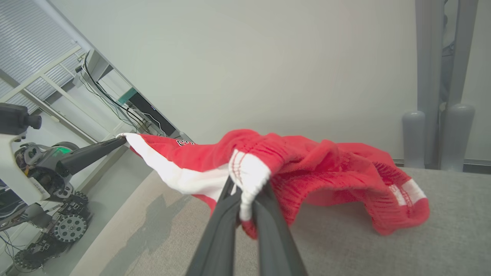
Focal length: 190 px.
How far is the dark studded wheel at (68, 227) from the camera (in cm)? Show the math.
Physical size ~ 17.2 cm
Endpoints: (57, 222), (83, 234)
Size in the image = sqrt((83 - 57)**2 + (234 - 222)**2) = 29 px
Distance from the camera = focal length * physical size / size in the image = 190 * 17.2 / 29 = 112.7 cm
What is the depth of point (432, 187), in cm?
17.6
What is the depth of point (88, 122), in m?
1.74
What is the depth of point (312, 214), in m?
0.22
